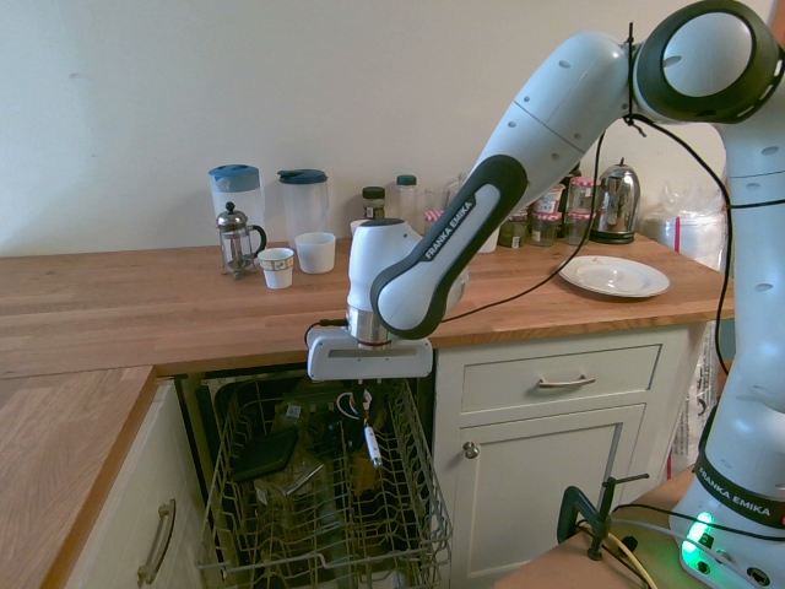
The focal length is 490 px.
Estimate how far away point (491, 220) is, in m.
0.569
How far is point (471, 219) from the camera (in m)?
0.574
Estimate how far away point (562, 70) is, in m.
0.545
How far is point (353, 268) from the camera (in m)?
0.729
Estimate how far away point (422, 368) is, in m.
0.808
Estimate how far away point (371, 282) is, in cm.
71.6
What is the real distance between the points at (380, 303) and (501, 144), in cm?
24.0
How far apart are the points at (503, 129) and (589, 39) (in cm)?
12.5
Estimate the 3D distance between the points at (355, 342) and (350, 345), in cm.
0.9
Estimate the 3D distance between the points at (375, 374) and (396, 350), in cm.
5.3
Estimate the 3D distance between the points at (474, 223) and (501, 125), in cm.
12.7
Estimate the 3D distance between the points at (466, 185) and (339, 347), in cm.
33.3
